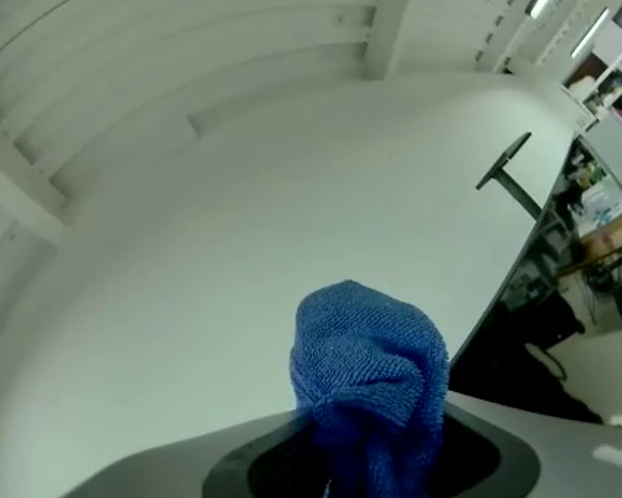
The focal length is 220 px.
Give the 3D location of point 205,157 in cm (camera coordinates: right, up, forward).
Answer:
(-43.3, 36.9, 88.9)

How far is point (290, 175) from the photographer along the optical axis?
32.87 inches

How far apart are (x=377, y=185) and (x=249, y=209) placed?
47.4cm

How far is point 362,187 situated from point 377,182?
0.065m

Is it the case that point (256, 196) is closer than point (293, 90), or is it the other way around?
point (256, 196)

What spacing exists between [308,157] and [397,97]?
2.428ft

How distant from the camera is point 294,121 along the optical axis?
3.245ft

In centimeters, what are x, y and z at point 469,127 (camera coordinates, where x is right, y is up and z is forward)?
(86.9, 76.6, 103.1)

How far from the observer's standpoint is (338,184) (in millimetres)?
827

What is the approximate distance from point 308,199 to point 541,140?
74.55 inches

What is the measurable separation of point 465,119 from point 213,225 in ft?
4.724

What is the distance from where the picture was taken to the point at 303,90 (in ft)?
3.648

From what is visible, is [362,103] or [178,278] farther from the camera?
[362,103]

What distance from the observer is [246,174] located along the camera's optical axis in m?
0.839

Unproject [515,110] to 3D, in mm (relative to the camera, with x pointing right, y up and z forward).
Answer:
(1583, 1274, 1245)

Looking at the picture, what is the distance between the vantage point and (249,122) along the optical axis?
0.992 meters

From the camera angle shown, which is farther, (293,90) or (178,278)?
(293,90)

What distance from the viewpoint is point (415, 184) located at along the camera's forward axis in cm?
83.8

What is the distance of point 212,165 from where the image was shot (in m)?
0.866

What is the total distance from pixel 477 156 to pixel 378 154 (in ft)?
1.848

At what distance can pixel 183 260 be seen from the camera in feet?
2.326
